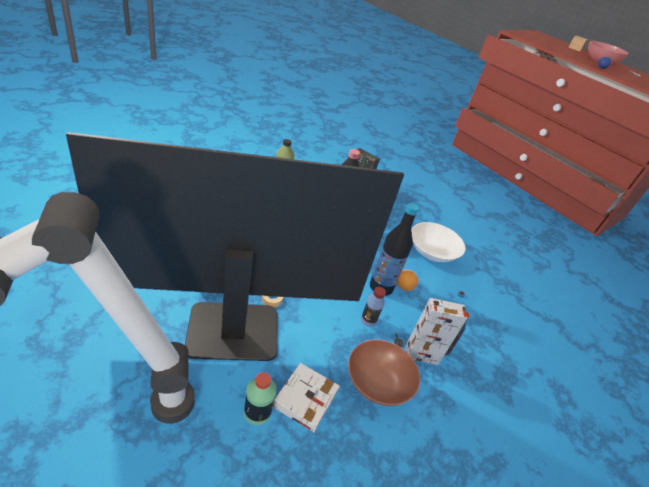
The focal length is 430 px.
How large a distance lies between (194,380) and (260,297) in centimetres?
29.2

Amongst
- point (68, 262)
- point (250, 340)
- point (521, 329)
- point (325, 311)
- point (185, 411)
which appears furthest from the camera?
point (521, 329)

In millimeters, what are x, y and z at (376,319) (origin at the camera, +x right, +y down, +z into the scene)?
(141, 204, 1153)

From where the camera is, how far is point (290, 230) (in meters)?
0.871

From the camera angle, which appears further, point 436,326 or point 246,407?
point 436,326

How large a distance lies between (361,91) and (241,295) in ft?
6.263

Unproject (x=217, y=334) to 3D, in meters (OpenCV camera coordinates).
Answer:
(-0.263, 0.221, 1.047)

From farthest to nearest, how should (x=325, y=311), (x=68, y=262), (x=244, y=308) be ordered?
(x=325, y=311) → (x=244, y=308) → (x=68, y=262)

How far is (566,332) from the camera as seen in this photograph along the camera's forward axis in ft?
4.255

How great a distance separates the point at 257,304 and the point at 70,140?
0.600 meters

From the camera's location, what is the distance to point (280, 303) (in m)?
1.160

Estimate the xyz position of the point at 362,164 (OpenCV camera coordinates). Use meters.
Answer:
(0.136, -0.286, 1.546)

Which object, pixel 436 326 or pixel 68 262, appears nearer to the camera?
pixel 68 262

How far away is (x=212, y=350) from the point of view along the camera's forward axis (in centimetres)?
101.0

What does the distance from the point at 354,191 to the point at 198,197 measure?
0.295m

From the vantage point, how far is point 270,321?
3.632 ft

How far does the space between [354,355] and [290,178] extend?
0.488m

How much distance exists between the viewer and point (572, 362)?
120.9 centimetres

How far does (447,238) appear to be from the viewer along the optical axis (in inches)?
59.15

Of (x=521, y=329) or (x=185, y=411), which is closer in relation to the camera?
(x=185, y=411)

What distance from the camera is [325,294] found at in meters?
1.007

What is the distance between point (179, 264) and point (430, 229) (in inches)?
36.16

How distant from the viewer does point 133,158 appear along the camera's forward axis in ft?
2.408
